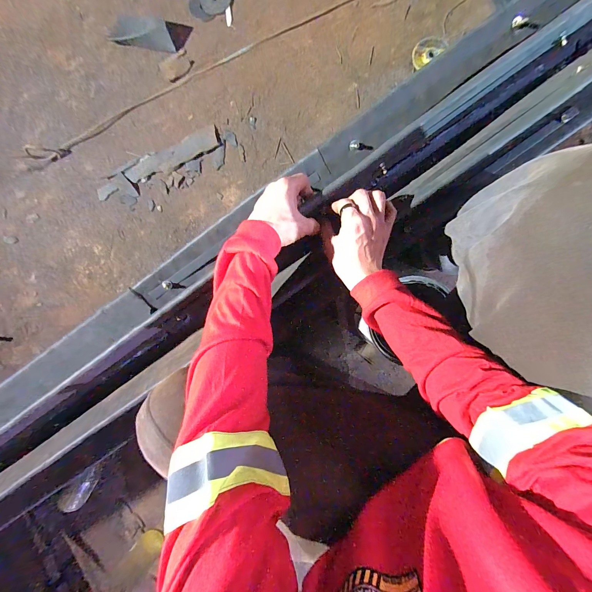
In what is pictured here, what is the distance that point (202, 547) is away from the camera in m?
0.180

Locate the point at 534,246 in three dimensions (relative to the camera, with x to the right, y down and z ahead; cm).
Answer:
(21.5, -4.5, 24.5)

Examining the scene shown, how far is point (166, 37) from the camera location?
715 millimetres

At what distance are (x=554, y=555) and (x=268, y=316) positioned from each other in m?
0.291

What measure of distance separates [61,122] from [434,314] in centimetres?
107.7

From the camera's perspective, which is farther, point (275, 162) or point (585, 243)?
point (275, 162)

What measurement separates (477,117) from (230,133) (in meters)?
0.572

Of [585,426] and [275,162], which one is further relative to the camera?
[275,162]

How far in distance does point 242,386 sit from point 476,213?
1.099 feet

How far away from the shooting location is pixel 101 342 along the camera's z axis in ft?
1.563

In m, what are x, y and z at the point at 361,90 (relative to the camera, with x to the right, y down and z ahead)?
(0.170, -0.533, 0.703)

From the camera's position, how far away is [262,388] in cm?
29.5

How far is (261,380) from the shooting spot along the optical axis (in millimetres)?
296

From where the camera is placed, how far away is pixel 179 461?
0.214m

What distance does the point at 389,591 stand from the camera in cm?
20.6

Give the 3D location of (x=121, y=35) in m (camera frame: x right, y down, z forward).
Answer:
(-0.491, -0.733, 0.761)

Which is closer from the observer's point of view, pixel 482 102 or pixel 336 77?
pixel 482 102

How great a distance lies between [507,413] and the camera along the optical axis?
248 mm

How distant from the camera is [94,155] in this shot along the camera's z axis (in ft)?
2.509

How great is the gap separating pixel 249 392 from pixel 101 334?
1.158 ft

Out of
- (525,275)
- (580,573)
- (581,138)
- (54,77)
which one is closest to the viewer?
(580,573)

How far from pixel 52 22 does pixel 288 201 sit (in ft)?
3.492

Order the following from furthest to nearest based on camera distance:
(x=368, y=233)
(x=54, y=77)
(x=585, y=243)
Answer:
(x=54, y=77)
(x=368, y=233)
(x=585, y=243)
